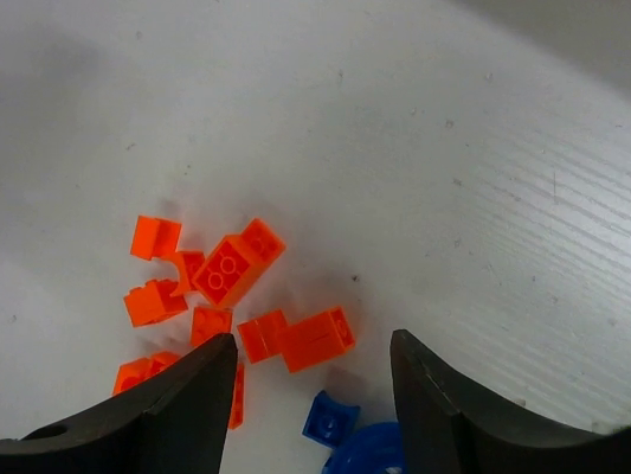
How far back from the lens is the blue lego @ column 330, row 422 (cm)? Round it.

17 cm

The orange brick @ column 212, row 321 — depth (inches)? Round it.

7 in

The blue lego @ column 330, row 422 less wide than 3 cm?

yes

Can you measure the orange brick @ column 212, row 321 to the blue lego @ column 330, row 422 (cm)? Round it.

6 cm

